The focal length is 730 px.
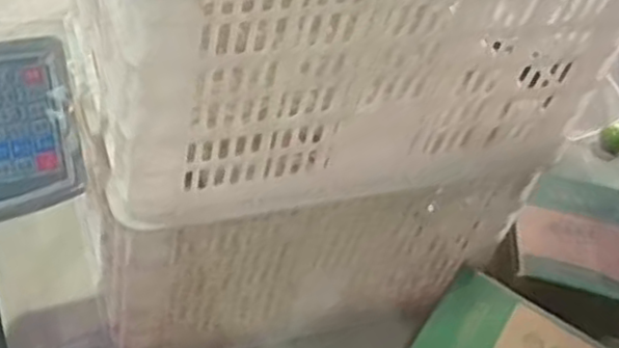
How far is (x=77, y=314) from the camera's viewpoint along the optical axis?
91.6cm

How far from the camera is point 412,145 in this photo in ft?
2.51

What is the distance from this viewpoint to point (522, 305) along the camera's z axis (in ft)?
2.89

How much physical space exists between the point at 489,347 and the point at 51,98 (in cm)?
53.1

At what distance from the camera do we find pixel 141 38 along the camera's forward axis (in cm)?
54.5

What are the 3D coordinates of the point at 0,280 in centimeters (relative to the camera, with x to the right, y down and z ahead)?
(-38.8, 13.5, 87.9)

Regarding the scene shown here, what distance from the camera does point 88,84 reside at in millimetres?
764

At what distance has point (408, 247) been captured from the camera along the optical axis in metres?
0.96

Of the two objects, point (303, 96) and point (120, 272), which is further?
point (120, 272)

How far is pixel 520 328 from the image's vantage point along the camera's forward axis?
2.837ft

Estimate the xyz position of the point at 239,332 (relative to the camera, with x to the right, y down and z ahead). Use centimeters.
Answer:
(-9.0, 19.7, 91.9)

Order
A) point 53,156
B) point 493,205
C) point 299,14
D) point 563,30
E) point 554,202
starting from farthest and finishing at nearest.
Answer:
point 554,202 → point 493,205 → point 563,30 → point 53,156 → point 299,14

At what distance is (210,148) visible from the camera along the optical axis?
0.66 metres

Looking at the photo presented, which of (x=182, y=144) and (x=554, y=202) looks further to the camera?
(x=554, y=202)

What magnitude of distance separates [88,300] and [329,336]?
0.32 m

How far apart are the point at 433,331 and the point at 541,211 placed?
28.8 cm

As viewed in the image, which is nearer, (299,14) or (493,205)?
(299,14)

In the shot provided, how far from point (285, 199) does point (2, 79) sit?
30.0 centimetres

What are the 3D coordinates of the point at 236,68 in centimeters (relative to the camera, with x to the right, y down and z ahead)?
(-6.2, -8.8, 60.1)

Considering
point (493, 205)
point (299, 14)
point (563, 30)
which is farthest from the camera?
point (493, 205)

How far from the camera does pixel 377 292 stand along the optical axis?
0.98 m

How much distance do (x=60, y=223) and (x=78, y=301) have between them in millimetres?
112

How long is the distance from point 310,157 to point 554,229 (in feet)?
1.39
